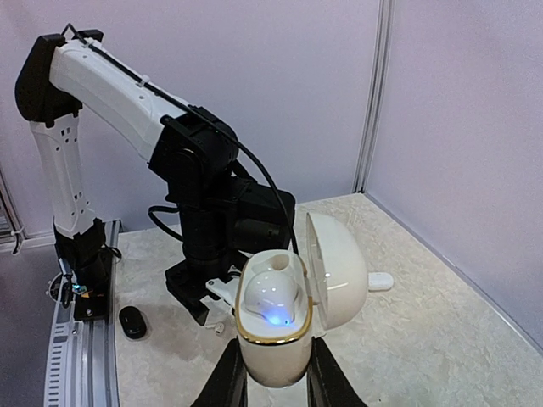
Q: Assess if the point at [360, 90] is at a larger distance from the camera than the point at [233, 352]. Yes or no?
A: Yes
Q: Give an estimate of the distance between the point at [221, 167] and the point at [176, 170]. (Unit: mm)
A: 44
Q: Estimate the camera's range to the point at [53, 336]. (Unit: mm)
A: 367
Q: how far apart the point at [53, 336] and the point at [115, 226]
(Unit: mm)
A: 339
Q: Which is the more faraway one, the point at [221, 167] or the point at [115, 226]?
A: point at [115, 226]
Q: Quick sanity check: the point at [176, 170] more than 100 millimeters out from the camera? Yes or no?
A: Yes
